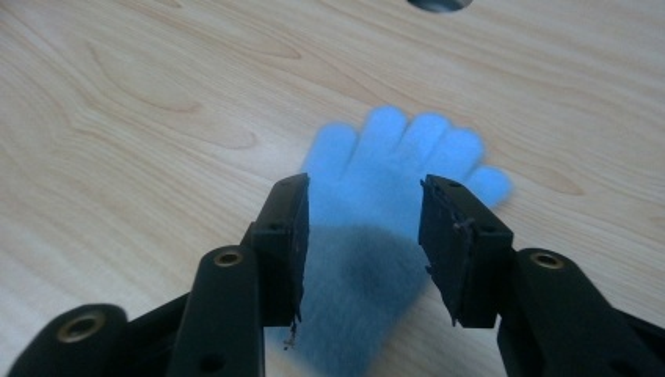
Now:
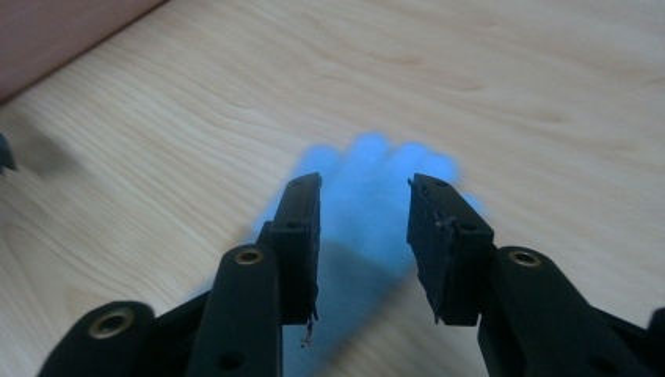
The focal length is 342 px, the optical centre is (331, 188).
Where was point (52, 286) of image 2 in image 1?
out of view
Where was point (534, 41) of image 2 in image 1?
[339, 79]
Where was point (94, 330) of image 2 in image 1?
on the gripper
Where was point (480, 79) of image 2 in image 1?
[260, 132]
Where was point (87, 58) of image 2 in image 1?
out of view
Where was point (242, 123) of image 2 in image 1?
out of view
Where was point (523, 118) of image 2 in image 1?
hidden
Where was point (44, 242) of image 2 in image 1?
out of view
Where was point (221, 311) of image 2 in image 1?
on the gripper
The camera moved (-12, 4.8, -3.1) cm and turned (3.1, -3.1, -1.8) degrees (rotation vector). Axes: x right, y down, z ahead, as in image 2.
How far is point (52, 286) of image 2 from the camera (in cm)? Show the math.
Match in image 1: out of view, so can't triangulate
Estimated depth ≈ 15.6 cm
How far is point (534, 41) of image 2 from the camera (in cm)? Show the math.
Match in image 1: (339, 79)
Lens distortion: small
Without the rotation = (339, 79) rotated by (-3.1, 3.1, 1.8) degrees = (360, 99)
Disparity in x = 360 - 534 = -174 px
Pixels from centre = 360 - 331 = 29 px
Depth = (focal length * move right - pixels from centre * move ahead) / disparity = (342 * (-12) - 29 * (-3.1)) / (-174) = (-4104 - (-89.9)) / (-174) = -4014.1 / (-174) = 23.1 cm
